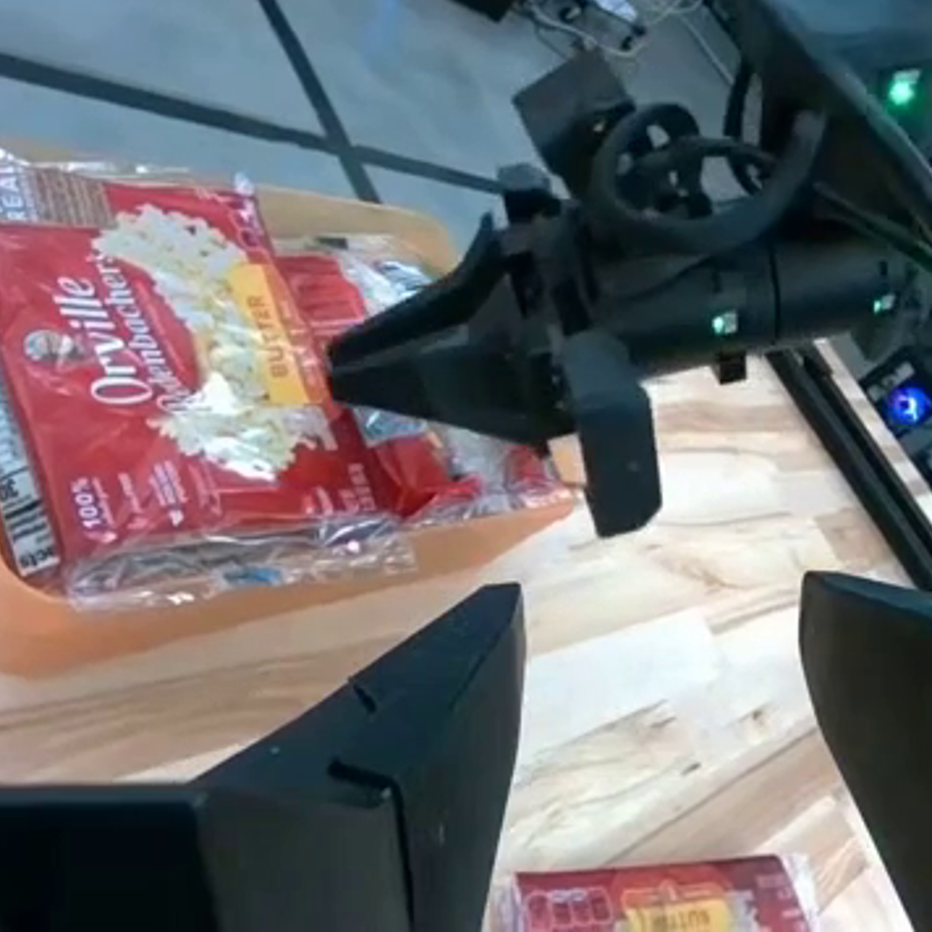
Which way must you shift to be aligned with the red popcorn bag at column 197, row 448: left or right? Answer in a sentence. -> Aligning the TCP with the red popcorn bag at column 197, row 448 requires a shift to the left.
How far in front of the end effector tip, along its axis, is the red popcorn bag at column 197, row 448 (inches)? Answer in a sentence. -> For the fingertips to be even with the red popcorn bag at column 197, row 448, the arm must advance 7in.
